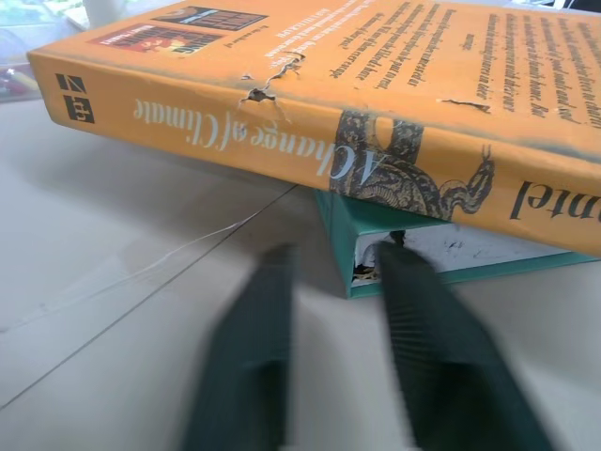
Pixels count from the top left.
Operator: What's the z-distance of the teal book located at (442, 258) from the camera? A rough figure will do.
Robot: 118 millimetres
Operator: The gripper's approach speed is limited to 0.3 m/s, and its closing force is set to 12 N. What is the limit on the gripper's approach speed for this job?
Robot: The gripper's approach speed is limited to 0.3 m/s.
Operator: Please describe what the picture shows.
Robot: An orange paperback book with a worn cover rests at a tilt on top of a teal-edged object on a pale surface, with two blurred dark gripper fingers in the foreground.
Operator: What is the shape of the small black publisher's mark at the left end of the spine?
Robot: Roughly square
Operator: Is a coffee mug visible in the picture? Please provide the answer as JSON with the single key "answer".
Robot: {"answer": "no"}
